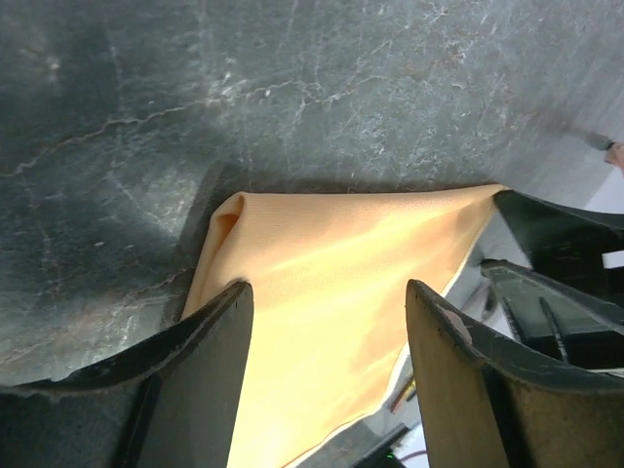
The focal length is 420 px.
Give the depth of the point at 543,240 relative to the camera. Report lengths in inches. 11.8
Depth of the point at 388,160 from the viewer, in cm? 17.0
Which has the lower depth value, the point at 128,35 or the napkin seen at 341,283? point at 128,35
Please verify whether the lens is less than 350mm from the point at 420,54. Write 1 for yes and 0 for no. 1
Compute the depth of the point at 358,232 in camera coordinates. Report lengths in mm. 176
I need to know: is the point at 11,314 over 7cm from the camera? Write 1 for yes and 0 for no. 1
